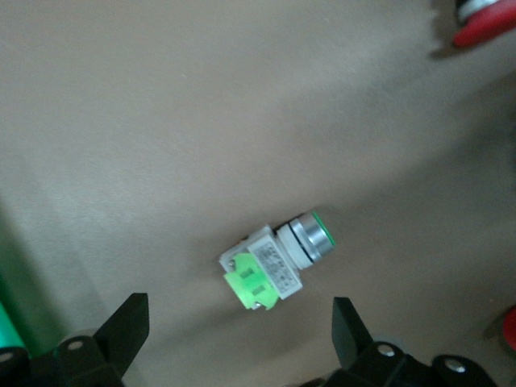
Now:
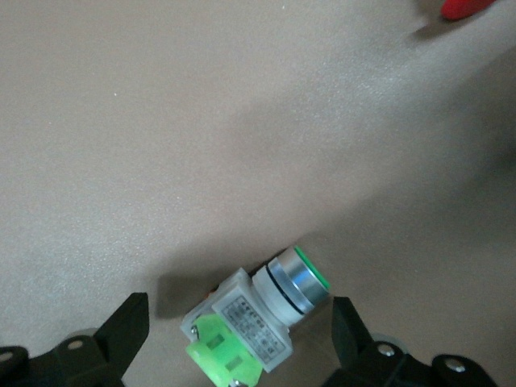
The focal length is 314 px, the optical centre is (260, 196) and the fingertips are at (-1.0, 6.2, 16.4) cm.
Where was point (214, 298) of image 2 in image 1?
[247, 243]
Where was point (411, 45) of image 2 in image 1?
[425, 63]
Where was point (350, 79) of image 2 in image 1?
[372, 85]
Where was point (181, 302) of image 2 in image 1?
[217, 246]
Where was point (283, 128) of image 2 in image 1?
[313, 119]
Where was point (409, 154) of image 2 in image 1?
[410, 151]
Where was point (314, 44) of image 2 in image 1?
[346, 53]
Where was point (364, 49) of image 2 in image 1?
[387, 61]
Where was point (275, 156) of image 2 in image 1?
[305, 140]
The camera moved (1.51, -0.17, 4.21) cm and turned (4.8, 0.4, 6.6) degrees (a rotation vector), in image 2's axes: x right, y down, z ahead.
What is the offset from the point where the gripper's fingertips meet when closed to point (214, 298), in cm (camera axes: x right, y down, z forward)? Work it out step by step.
In image 1: (247, 243)
Lens distortion: small
Without the rotation = (247, 243) rotated by (-4.8, -0.4, -6.6) degrees = (252, 272)
Disparity in x = 252 - 214 = 38 px
Pixels from centre = 252 - 260 = -8 px
Depth = (focal length * move right - pixels from centre * move ahead) / disparity = (314 * 1.51 - (-8) * 4.21) / 38 = (474.14 - (-33.68)) / 38 = 507.82 / 38 = 13.4 cm
Right of the camera = (x - centre x) * depth / focal length = (214 - 260) * 13.4 / 314 = -2.0 cm
Down from the camera = (y - centre y) * depth / focal length = (298 - 196) * 13.4 / 314 = 4.4 cm
From the fingertips = (right, down, depth) - fingertips = (-2.0, 4.4, 13.4) - (-1.0, 6.2, 16.4) = (-1.0, -1.8, -3.0) cm
Would the fingertips close on that exact spot? no
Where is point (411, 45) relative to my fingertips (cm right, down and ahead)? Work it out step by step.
In image 1: (425, 63)
Lens distortion: small
Without the rotation = (425, 63) rotated by (-4.8, -0.4, -6.6) degrees = (403, 76)
Disparity in y = 76 - 45 = 31 px
Pixels from centre = 76 - 196 = -120 px
Depth = (focal length * move down - pixels from centre * move ahead) / disparity = (314 * (-0.17) - (-120) * 4.21) / 31 = (-53.38 - (-505.2)) / 31 = 451.82 / 31 = 14.6 cm
Right of the camera = (x - centre x) * depth / focal length = (411 - 260) * 14.6 / 314 = 7.0 cm
Down from the camera = (y - centre y) * depth / focal length = (45 - 196) * 14.6 / 314 = -7.0 cm
From the fingertips = (right, down, depth) - fingertips = (7.0, -7.0, 14.6) - (-1.0, 6.2, 16.4) = (8.0, -13.2, -1.8) cm
Would the fingertips close on that exact spot? no
